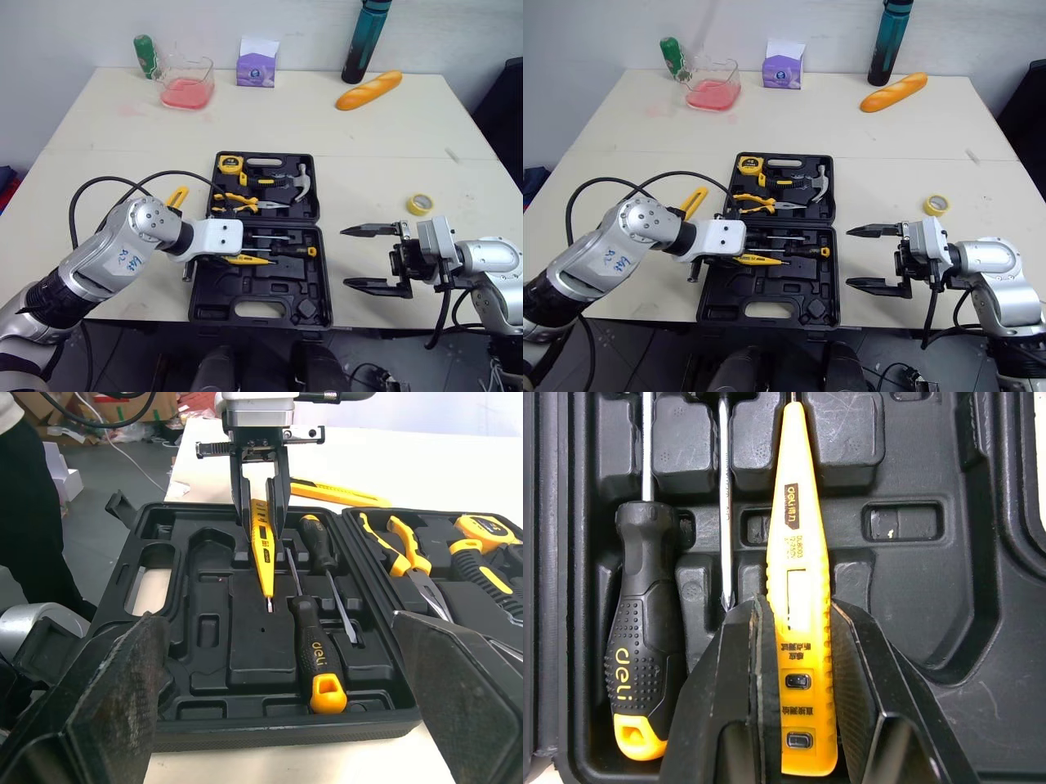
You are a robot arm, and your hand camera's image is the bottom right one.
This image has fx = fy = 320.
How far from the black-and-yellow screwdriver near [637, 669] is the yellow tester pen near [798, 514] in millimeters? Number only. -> 68
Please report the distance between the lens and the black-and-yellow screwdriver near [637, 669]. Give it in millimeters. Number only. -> 98
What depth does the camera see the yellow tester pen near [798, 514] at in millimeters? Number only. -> 98
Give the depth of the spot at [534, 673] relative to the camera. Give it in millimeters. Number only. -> 104
